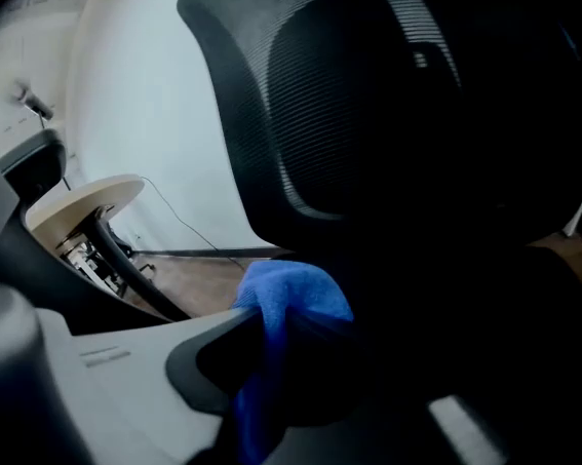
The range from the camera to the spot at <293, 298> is 10 centimetres.
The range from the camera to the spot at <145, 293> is 41 centimetres.
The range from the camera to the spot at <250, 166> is 16 centimetres.
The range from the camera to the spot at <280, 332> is 9 centimetres.
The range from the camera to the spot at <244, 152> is 15 centimetres.
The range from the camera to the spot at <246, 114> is 13 centimetres.
